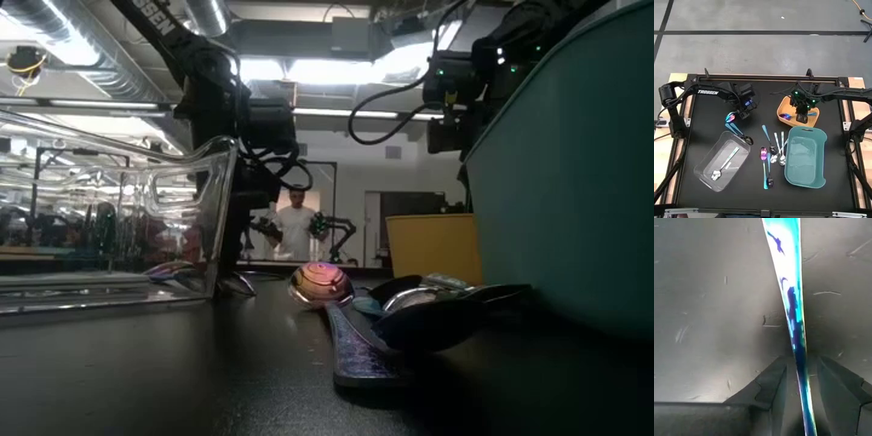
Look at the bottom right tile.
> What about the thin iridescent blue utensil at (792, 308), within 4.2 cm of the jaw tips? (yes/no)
Yes
